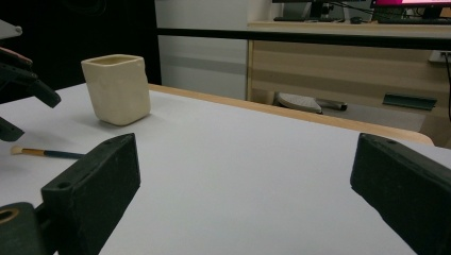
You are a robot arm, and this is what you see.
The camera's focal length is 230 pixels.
In this image, is the cup narrower than 20 cm? yes
What's the camera's distance to the makeup brush? 32.4 cm
